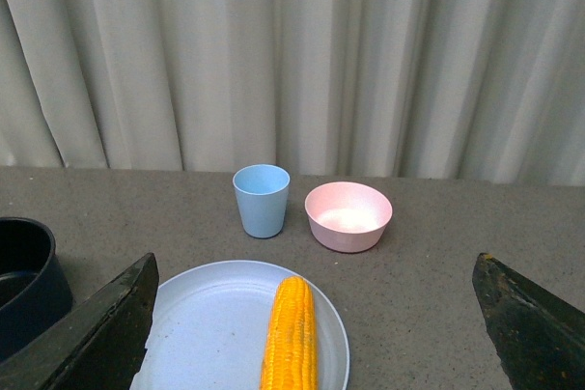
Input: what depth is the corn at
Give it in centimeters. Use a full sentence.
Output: The z-distance from the camera to the corn is 32.8cm.
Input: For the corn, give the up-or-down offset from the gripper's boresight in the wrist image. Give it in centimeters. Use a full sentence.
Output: To line the gripper up with the corn in its own frame, it must move 22.8cm down.
